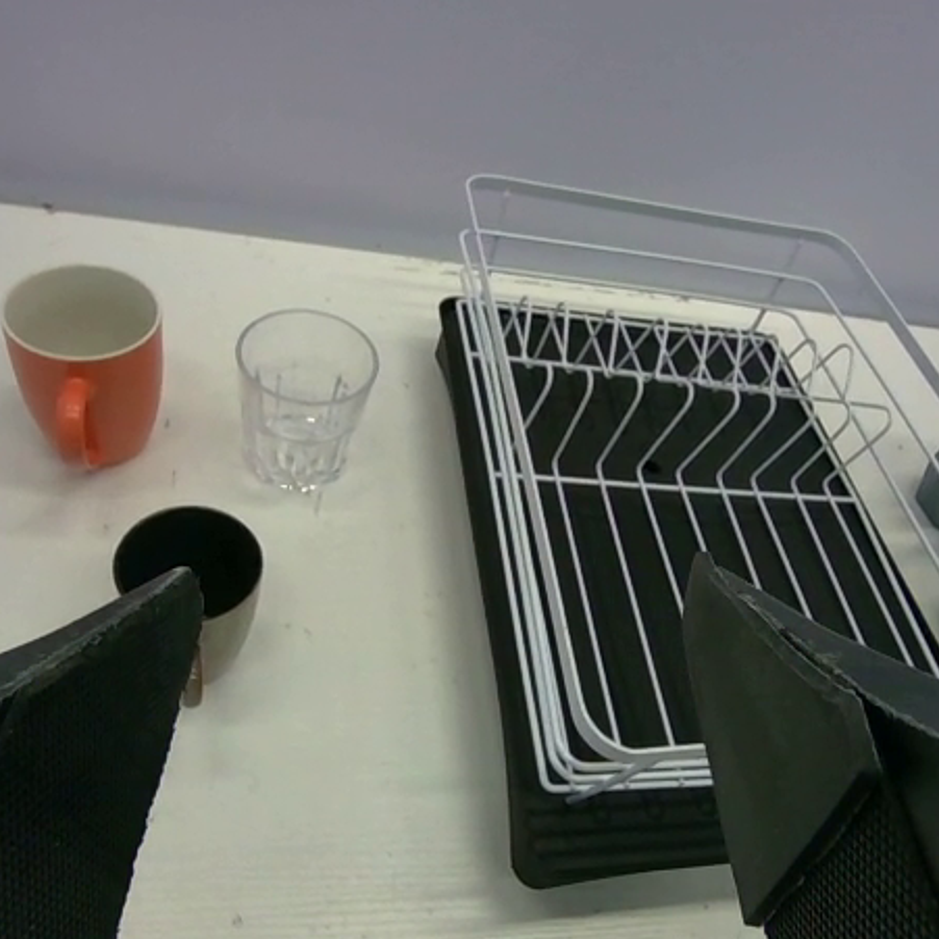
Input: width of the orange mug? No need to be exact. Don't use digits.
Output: Seventy-six millimetres.
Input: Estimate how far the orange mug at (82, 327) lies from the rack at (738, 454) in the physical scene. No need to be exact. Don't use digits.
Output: Four hundred thirty-three millimetres.
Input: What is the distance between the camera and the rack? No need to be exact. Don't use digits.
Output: Five hundred seventy-seven millimetres.
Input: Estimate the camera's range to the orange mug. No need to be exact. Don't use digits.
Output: Four hundred sixty-seven millimetres.
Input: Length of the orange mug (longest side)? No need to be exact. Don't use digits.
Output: One hundred seventeen millimetres.
